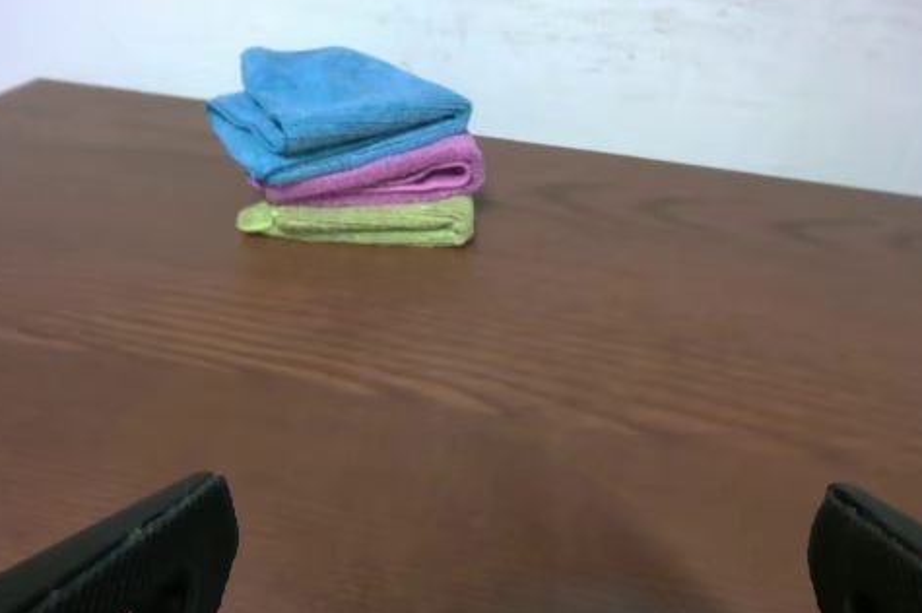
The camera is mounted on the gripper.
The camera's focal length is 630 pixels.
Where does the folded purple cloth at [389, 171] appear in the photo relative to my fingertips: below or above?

above

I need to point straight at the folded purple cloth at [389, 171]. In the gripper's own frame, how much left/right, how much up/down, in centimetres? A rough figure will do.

left 9; down 4

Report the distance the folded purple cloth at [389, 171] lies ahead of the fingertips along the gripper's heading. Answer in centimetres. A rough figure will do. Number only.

35

